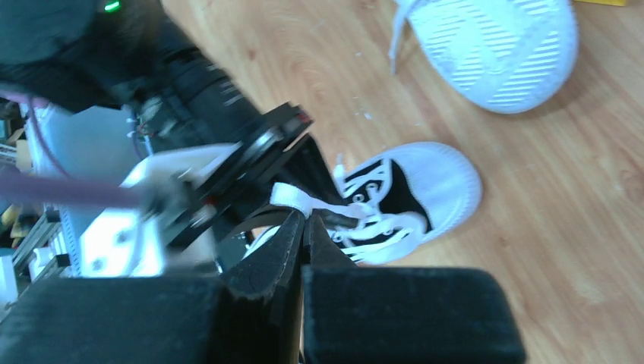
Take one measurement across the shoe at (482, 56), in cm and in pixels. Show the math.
Actual size ≈ 15.8 cm
Endpoints: (389, 56), (576, 56)
Size in pixels = 576 - 389 = 187 px
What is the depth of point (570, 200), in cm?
25.7
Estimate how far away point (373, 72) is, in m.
0.348
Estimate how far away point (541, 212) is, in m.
0.267
